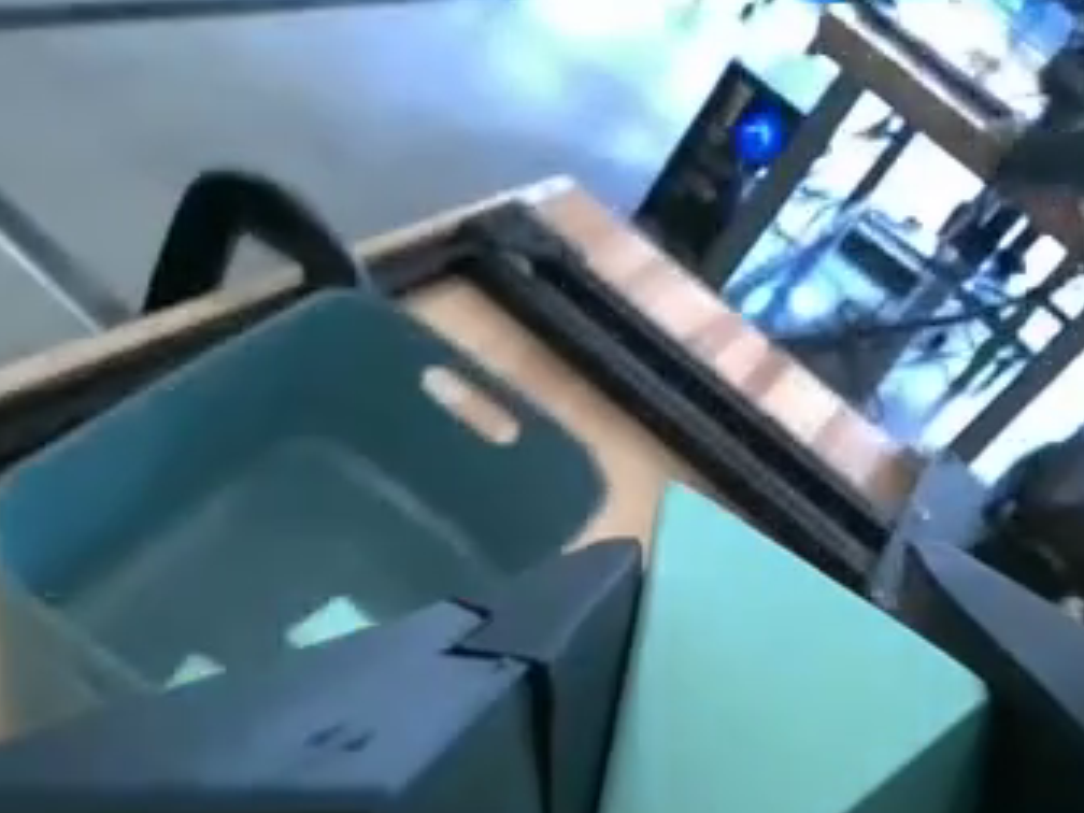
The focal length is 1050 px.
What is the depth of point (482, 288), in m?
0.62
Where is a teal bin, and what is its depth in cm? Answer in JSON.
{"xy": [279, 498], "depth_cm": 43.5}
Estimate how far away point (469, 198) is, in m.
2.42
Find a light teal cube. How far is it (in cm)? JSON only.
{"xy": [759, 759], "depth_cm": 7.6}
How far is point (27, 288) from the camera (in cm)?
155.9
